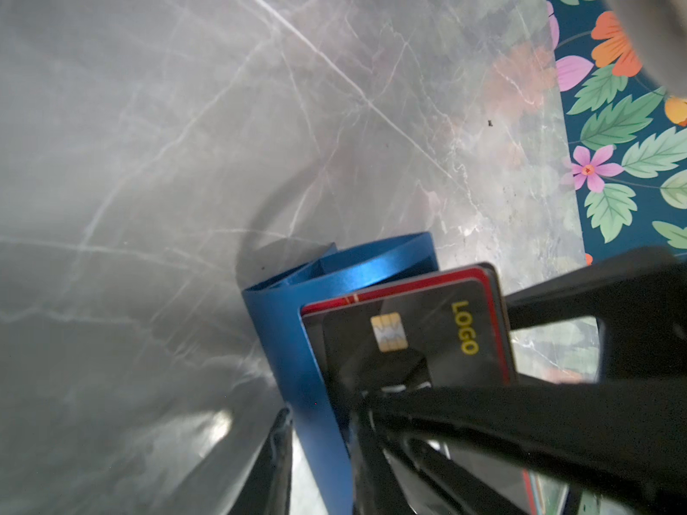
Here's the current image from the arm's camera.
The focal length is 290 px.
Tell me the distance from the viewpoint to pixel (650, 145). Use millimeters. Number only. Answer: 372
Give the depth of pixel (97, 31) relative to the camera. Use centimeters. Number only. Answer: 6.9
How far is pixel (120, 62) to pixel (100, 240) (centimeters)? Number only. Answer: 4.4
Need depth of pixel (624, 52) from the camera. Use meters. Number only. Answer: 0.353
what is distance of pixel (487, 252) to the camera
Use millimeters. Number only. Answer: 200
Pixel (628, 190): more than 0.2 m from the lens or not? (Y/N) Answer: Y
